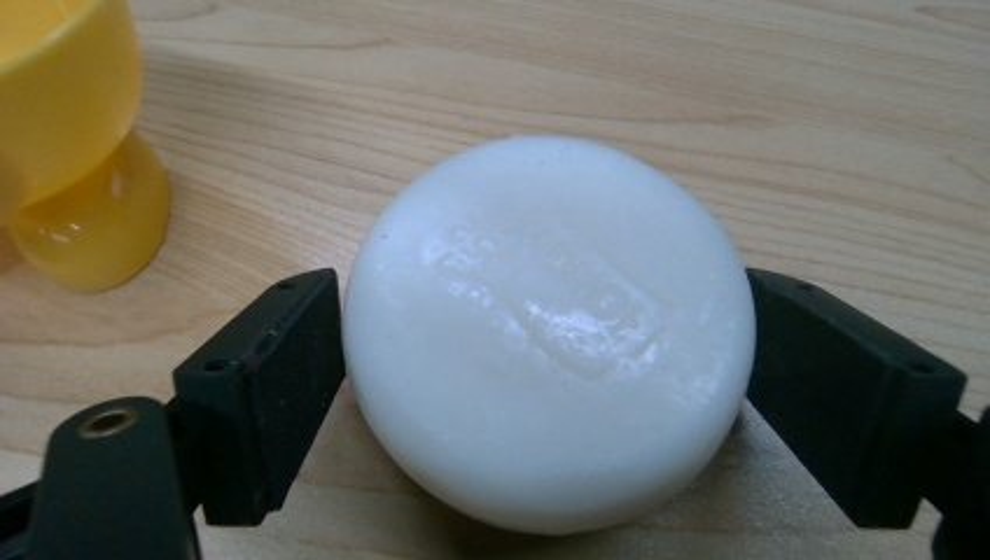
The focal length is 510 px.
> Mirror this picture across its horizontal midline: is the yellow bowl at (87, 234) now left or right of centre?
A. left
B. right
A.
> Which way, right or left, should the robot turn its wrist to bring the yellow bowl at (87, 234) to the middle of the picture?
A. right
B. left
B.
